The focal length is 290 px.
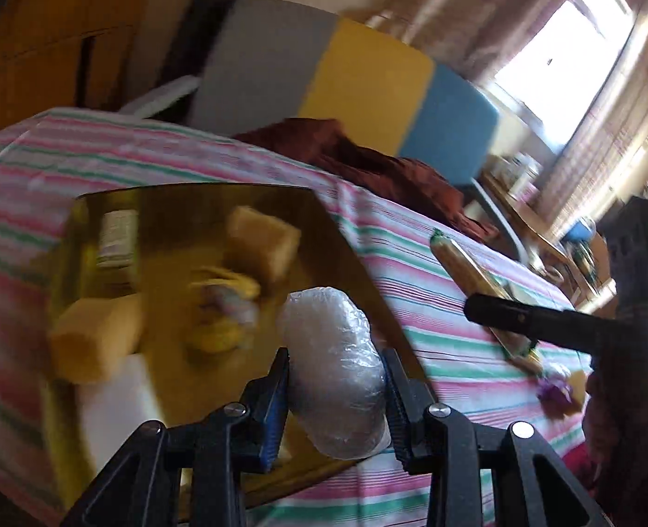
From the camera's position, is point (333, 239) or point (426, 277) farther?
point (426, 277)

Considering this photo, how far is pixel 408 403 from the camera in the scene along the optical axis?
0.080m

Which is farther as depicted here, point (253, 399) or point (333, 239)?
point (333, 239)

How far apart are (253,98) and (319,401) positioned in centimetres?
96.8

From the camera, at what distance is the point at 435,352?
0.992 ft

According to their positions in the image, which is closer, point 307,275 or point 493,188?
point 307,275

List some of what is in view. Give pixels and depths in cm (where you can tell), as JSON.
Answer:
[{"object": "yellow box", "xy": [193, 215], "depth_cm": 29.0}, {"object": "bright window", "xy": [570, 57]}]

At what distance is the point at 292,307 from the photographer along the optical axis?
12.2 centimetres

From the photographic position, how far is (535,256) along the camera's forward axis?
3.537ft

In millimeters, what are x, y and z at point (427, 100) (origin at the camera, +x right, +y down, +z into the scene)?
(361, -586, 855)

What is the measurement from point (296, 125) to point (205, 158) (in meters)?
0.262

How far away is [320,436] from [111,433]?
141mm

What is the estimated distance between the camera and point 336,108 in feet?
2.825

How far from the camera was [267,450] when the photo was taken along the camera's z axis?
65mm

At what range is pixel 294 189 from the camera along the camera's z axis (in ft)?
1.067

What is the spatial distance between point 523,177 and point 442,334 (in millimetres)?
1252

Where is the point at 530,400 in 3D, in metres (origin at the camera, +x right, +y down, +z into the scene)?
(0.307, 0.200, 0.307)

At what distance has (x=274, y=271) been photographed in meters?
0.248
